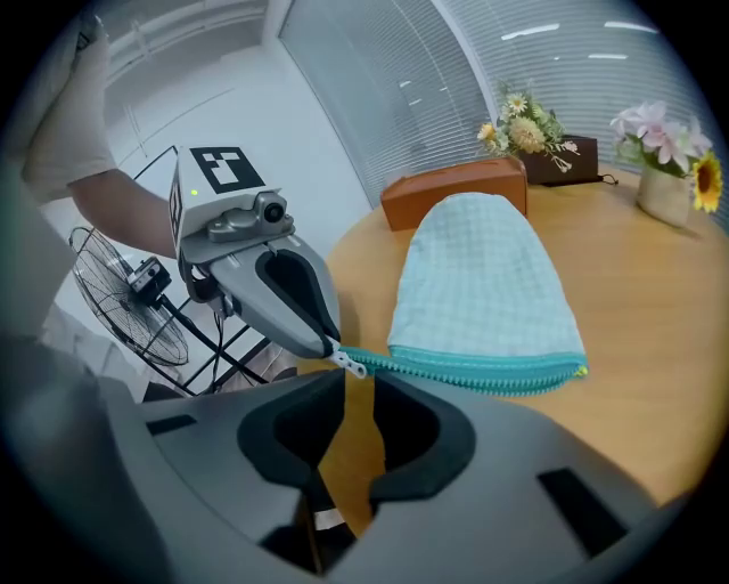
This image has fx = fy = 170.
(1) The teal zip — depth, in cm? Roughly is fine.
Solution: 9
